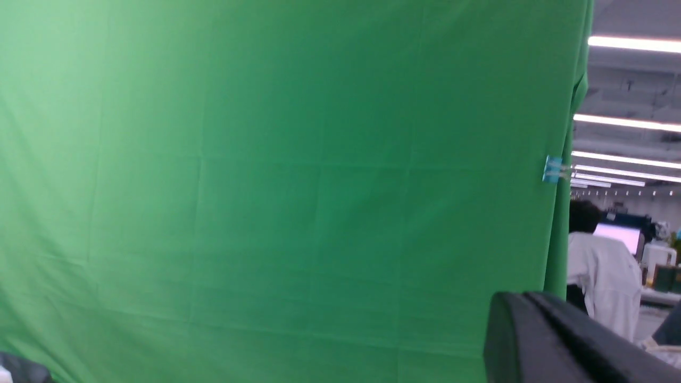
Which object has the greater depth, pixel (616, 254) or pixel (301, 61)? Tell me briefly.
Comparing how far pixel (616, 254) and pixel (301, 61) are from the camera, the farther is pixel (616, 254).
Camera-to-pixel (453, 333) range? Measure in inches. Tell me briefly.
Looking through the camera, pixel (453, 333) is about 26.5 in away.
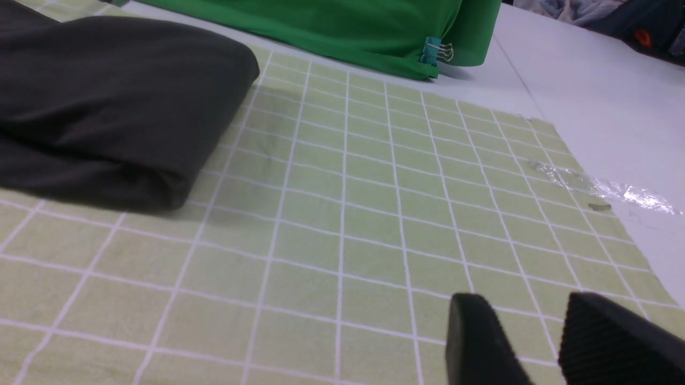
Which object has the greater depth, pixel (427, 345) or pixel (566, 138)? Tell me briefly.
Comparing how far pixel (427, 345) and pixel (566, 138) are from the camera, the farther is pixel (566, 138).
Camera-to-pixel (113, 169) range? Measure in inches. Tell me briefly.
Looking through the camera, pixel (113, 169) is about 12.9 in away.
